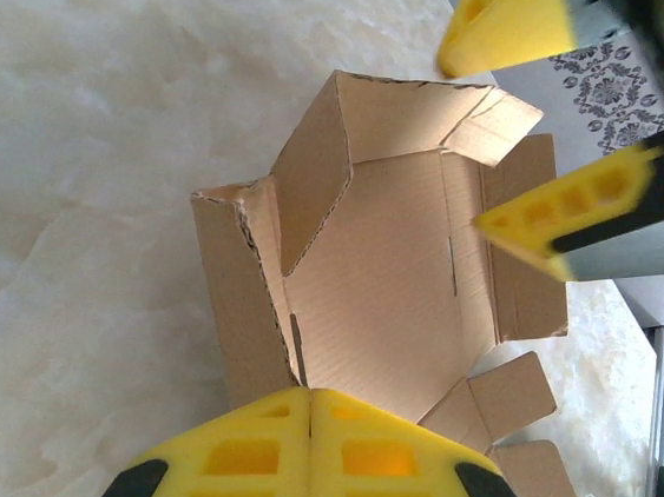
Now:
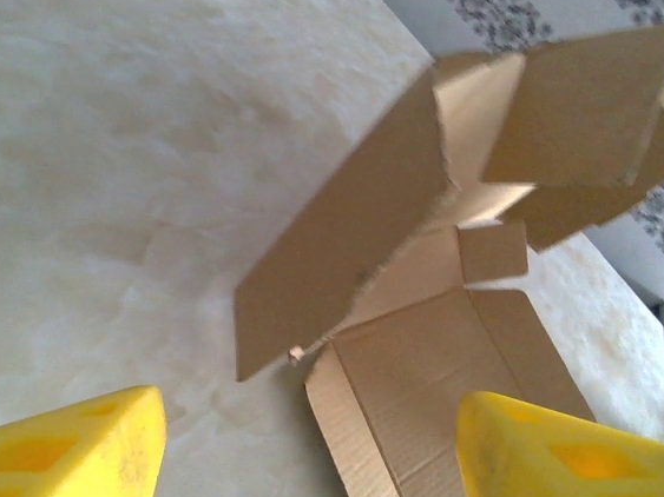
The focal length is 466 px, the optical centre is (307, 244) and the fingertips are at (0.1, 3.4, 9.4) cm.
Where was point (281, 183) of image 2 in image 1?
[245, 159]
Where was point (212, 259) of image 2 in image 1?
[133, 256]
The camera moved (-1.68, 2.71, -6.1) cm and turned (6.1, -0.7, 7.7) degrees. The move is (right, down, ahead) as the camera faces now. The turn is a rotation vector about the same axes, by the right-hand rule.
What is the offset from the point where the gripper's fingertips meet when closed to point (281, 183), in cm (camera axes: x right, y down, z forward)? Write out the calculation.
In image 1: (245, 159)
Lens distortion: small
Corrected for the turn = (245, 159) rotated by (-6.1, 0.7, -7.7) degrees = (244, 218)
Disparity in x = 244 − 281 = -37 px
Pixels from centre = 244 − 307 = -63 px
Depth = (focal length × move right − pixels from centre × move ahead) ÷ disparity = (466 × (-1.68) − (-63) × (-6.1)) ÷ (-37) = (-782.88 − 384.3) ÷ (-37) = -1167.18 ÷ (-37) = 31.5 cm
Right of the camera = (x − centre x) × depth ÷ focal length = (281 − 307) × 31.5 ÷ 466 = -1.8 cm
Down from the camera = (y − centre y) × depth ÷ focal length = (183 − 244) × 31.5 ÷ 466 = -4.1 cm
Offset = (right, down, depth) − fingertips = (-1.8, -4.1, 31.5) − (0.1, 3.4, 9.4) = (-1.9, -7.5, 22.1) cm
Would closing now pinch that exact spot? no
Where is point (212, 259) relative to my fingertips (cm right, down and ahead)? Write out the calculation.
In image 1: (133, 256)
Lens distortion: small
Corrected for the turn = (133, 256) rotated by (-6.1, 0.7, -7.7) degrees = (144, 329)
Disparity in y = 329 − 259 = 70 px
Pixels from centre = 329 − 244 = 85 px
Depth = (focal length × move down − pixels from centre × move ahead) ÷ disparity = (466 × 2.71 − 85 × (-6.1)) ÷ 70 = (1262.86 − (-518.5)) ÷ 70 = 1781.36 ÷ 70 = 25.4 cm
Right of the camera = (x − centre x) × depth ÷ focal length = (212 − 307) × 25.4 ÷ 466 = -5.2 cm
Down from the camera = (y − centre y) × depth ÷ focal length = (259 − 244) × 25.4 ÷ 466 = 0.8 cm
Offset = (right, down, depth) − fingertips = (-5.2, 0.8, 25.4) − (0.1, 3.4, 9.4) = (-5.3, -2.6, 16.0) cm
Would closing now pinch that exact spot? no
